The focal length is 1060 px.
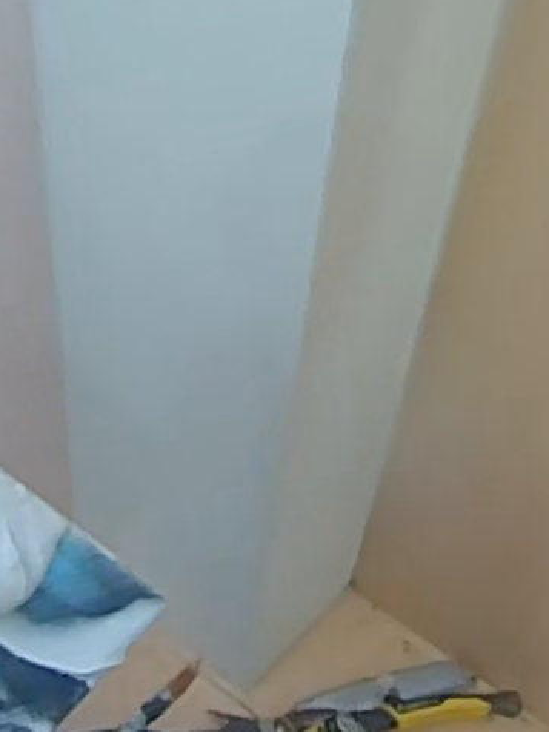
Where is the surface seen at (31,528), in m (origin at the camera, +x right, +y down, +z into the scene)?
(-0.091, 0.061, 0.393)

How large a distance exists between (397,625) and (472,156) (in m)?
0.426

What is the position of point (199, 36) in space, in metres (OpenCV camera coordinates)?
(-0.043, -0.184, 0.616)

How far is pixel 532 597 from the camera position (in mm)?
792

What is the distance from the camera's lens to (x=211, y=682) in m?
0.803

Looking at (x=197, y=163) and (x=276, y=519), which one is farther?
(x=276, y=519)

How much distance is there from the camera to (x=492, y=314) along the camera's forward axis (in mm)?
676

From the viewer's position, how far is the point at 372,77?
49.2 cm

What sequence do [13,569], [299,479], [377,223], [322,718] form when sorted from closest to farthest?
[13,569] < [377,223] < [299,479] < [322,718]

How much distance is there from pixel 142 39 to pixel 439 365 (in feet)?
0.922

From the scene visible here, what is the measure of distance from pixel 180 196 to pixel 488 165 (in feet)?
0.587

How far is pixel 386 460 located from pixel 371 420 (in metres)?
0.053

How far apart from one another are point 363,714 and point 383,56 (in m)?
0.493

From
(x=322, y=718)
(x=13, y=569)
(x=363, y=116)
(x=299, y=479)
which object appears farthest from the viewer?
(x=322, y=718)

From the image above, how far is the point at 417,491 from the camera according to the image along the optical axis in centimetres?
80.2

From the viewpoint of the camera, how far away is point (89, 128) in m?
0.627

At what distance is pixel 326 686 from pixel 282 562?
162mm

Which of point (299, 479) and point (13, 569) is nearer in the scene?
point (13, 569)

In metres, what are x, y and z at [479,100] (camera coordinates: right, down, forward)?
(0.109, -0.141, 0.589)

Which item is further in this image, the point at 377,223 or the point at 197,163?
the point at 197,163

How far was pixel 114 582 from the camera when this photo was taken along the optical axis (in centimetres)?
41.0

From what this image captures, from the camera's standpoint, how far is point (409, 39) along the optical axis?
0.503 meters

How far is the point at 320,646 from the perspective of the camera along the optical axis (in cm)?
87.1
